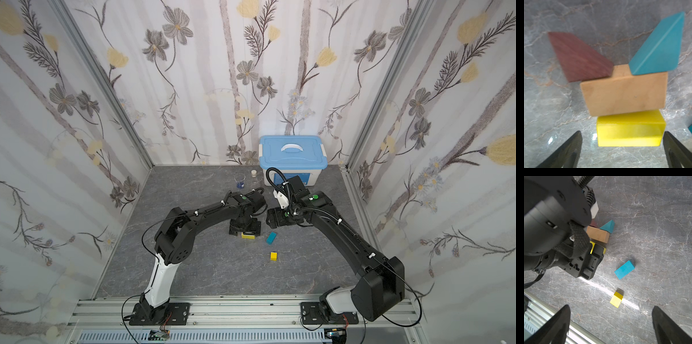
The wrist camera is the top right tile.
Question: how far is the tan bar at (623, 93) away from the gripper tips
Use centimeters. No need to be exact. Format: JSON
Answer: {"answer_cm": 5}

